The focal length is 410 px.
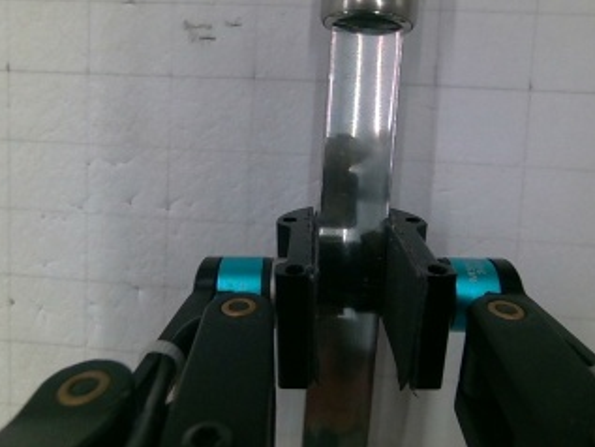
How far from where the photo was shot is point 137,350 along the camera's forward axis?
4.75 inches

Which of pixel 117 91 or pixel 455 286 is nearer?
pixel 455 286

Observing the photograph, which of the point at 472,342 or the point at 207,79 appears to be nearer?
the point at 472,342

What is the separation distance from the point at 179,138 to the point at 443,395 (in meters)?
0.10

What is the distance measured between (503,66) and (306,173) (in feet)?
0.19

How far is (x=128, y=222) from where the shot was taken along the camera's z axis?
11.8 centimetres

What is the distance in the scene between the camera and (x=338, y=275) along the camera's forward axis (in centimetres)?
8.7

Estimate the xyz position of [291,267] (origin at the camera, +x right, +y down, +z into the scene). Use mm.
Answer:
(-1, 8, 72)

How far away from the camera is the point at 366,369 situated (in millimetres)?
90

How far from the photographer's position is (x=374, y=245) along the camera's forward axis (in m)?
0.09

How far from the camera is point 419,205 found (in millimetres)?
110

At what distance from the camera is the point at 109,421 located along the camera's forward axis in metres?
0.05

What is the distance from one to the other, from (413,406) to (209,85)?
0.10 m

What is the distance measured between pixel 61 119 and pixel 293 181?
0.07 metres

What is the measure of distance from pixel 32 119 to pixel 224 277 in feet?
0.28

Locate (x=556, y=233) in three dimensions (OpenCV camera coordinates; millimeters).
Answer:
(70, 3, 107)

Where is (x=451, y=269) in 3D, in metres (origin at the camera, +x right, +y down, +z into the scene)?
(0.027, 0.008, 0.070)

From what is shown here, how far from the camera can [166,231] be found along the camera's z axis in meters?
0.12

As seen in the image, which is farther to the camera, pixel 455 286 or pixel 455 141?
pixel 455 141

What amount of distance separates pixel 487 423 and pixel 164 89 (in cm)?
10.9

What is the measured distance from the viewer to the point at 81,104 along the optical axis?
0.382 ft
